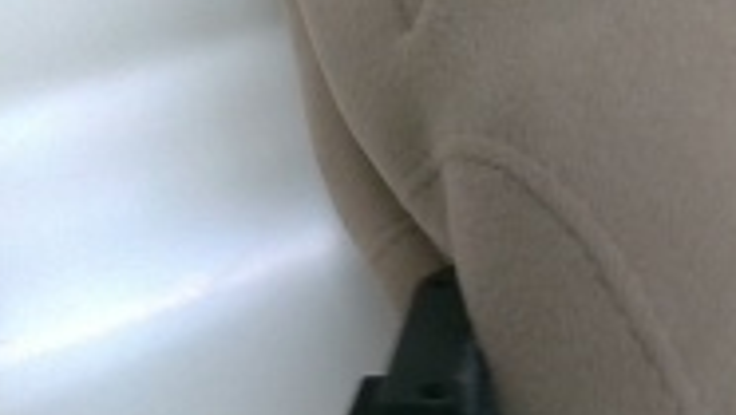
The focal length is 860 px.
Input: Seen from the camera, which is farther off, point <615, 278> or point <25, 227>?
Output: point <25, 227>
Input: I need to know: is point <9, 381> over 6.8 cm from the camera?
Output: yep
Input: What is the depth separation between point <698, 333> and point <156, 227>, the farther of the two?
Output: ~8.6 cm
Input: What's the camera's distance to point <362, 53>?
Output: ~10.9 cm
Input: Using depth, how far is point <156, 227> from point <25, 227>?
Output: ~2.2 cm
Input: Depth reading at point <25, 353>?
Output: ~15.6 cm
